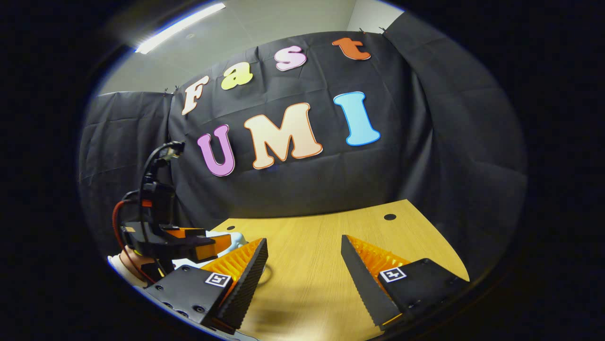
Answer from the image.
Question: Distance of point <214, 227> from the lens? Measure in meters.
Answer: approx. 0.944 meters

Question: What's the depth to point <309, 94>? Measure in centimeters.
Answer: approx. 70.8 centimeters

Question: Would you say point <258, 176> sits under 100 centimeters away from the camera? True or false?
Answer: true

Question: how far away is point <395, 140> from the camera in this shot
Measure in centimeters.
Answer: approx. 66.3 centimeters

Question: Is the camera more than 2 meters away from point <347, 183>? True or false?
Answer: false

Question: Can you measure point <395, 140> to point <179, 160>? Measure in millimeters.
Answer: approx. 1437 millimeters

